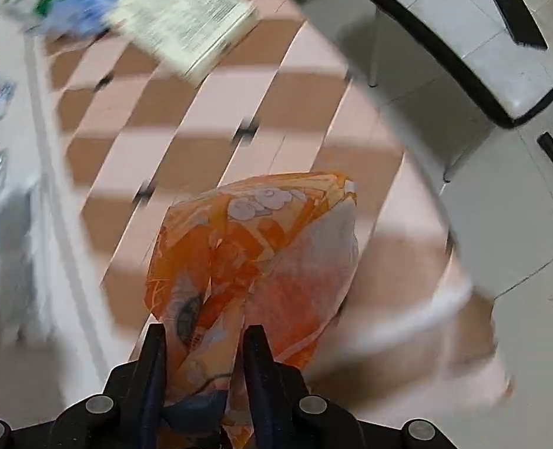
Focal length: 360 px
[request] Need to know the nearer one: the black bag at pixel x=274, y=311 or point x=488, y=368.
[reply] This photo doesn't show any black bag.
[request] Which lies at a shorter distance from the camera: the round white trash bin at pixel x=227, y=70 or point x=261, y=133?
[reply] I don't see a round white trash bin.
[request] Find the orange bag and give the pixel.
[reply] x=255, y=267
